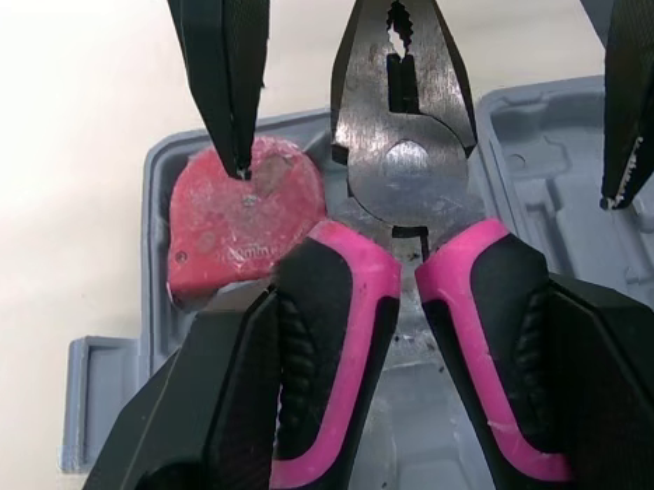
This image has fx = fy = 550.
Which of these is closer to the viewer: the point at (411, 445) or the point at (398, 170)?
(A) the point at (411, 445)
(B) the point at (398, 170)
Answer: B
Determine whether the point at (651, 16) is located at a distance greater than 6 cm from the camera.
(A) Yes
(B) No
Answer: A
The point at (233, 396) further away than the point at (580, 179)?
(A) Yes
(B) No
Answer: B
what is distance of the point at (472, 290) to the camera
(A) 9 cm
(B) 1 cm
(C) 4 cm
(D) 2 cm
Answer: A
